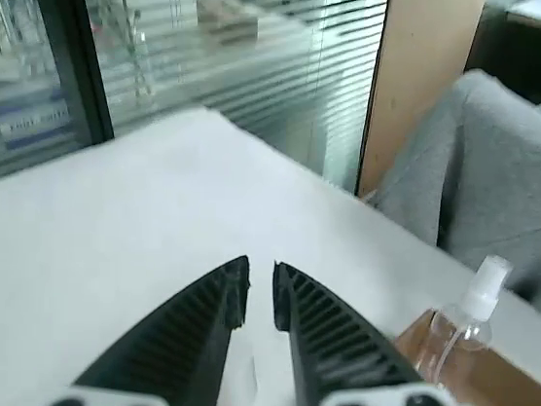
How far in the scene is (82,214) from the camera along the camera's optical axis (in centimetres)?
52.5

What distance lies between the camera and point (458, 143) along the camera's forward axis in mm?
434

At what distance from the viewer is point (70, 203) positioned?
0.540m

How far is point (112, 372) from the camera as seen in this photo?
0.279 feet

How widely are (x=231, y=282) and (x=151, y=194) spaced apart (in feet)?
1.503

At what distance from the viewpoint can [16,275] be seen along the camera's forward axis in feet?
1.480

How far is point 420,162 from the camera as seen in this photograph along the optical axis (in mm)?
470

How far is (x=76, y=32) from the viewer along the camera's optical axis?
604mm

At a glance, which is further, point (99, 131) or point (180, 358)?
point (99, 131)

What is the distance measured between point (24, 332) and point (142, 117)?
417 mm

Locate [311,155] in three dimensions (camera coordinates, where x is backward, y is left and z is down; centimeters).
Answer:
(-114.0, -10.8, -12.5)

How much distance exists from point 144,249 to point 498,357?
353 millimetres

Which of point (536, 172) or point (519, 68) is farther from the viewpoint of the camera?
point (519, 68)

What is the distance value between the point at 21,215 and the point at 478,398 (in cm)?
51.0

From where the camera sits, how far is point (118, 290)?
17.40 inches

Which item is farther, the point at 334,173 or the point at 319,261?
the point at 334,173

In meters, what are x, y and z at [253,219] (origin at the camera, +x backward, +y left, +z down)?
(-0.529, 0.021, 0.020)
